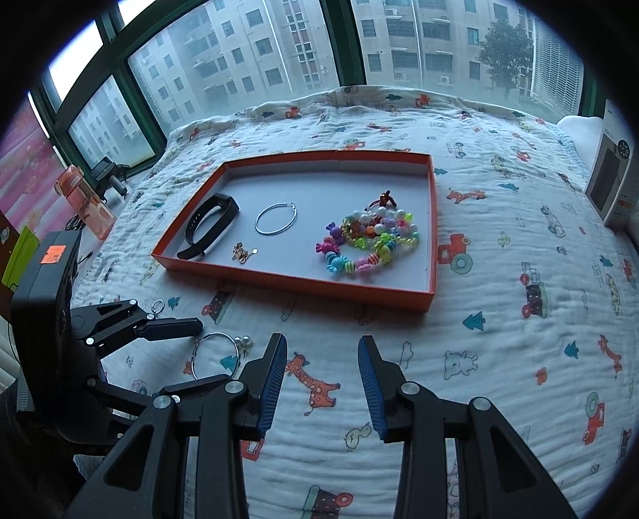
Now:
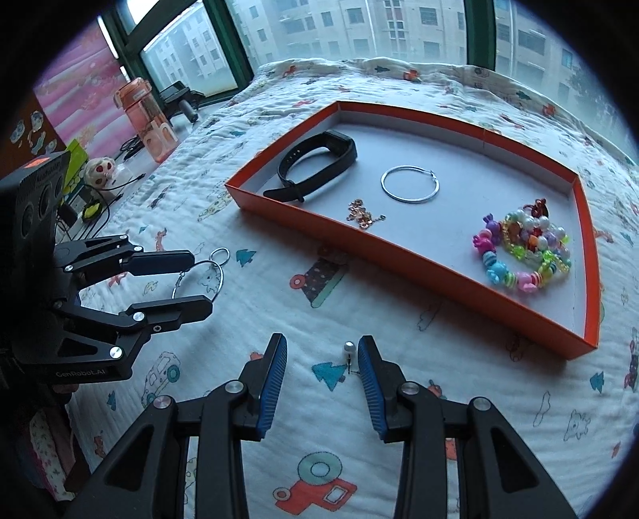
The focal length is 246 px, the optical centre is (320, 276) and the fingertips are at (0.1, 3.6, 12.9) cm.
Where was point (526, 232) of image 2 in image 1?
[363, 226]
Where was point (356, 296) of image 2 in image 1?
[240, 310]
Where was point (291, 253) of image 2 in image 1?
[200, 292]
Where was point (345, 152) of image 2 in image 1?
[226, 208]
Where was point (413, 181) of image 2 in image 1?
[278, 216]
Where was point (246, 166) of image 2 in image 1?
[164, 236]
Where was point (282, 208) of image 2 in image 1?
[189, 264]
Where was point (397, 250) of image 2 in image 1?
[260, 274]
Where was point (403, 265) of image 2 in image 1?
[268, 281]
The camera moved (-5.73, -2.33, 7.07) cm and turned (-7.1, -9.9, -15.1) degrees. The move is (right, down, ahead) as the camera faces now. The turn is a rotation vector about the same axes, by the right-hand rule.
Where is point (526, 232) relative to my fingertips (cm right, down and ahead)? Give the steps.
Match in image 1: (363, 226)
Lens distortion: too large to triangulate
Estimated depth ≈ 12.6 cm
Right of the camera ≈ 14.5 cm
Down from the camera ≈ -3.1 cm
Offset = (right, down, depth) - fingertips = (14.5, -3.1, 12.6) - (0.1, 3.6, 12.9) = (14.4, -6.7, -0.3) cm
Is that point where the fingertips would close? no
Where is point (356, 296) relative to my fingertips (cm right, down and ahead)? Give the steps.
Match in image 1: (240, 310)
Lens distortion: too large to triangulate
Estimated depth ≈ 14.7 cm
Right of the camera = (x - centre x) × depth / focal length = (356 - 320) × 14.7 / 246 = 2.2 cm
Down from the camera = (y - centre y) × depth / focal length = (296 - 276) × 14.7 / 246 = 1.2 cm
Offset = (right, down, depth) - fingertips = (2.2, 1.2, 14.7) - (0.1, 3.6, 12.9) = (2.1, -2.4, 1.8) cm
Is that point where the fingertips would close? no
